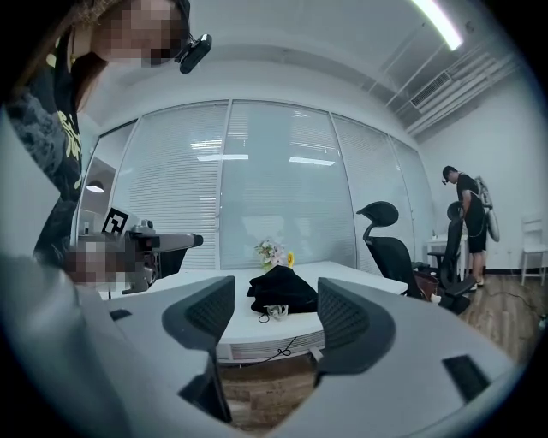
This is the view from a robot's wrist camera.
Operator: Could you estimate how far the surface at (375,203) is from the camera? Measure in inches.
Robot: 23.1
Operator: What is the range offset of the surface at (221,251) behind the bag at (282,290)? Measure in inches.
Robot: 18.6
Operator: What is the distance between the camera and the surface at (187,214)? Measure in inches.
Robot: 31.9
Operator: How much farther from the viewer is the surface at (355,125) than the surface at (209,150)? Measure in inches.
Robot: 14.6
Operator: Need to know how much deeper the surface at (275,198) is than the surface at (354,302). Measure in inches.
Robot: 35.0
